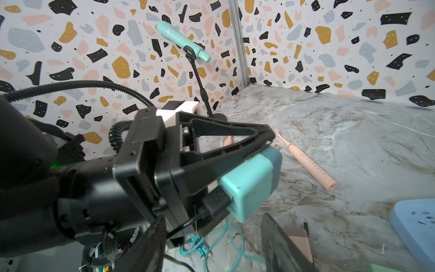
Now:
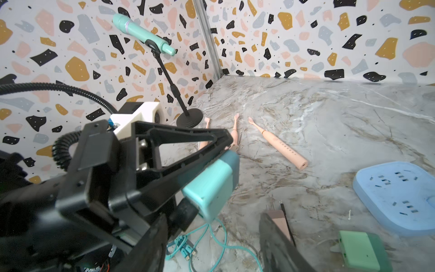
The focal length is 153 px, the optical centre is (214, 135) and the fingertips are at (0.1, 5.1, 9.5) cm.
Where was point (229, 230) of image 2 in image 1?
[247, 239]
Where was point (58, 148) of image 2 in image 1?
[114, 132]
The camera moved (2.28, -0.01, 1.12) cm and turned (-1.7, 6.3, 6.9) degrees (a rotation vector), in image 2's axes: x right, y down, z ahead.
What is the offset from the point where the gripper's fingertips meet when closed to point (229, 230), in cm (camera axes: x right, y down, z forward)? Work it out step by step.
Same point in image 1: (247, 239)
Lens distortion: small, but non-square pixels can throw off triangulation
Depth by eye ≈ 30.3 cm
Right of the camera ≈ 3.1 cm
Down from the camera ≈ 17.6 cm
From the fingertips = (right, down, depth) − fingertips = (3.1, 17.6, 30.3) − (0.1, 5.1, 9.5) = (3.0, 12.5, 20.8) cm
Between the fingers? no
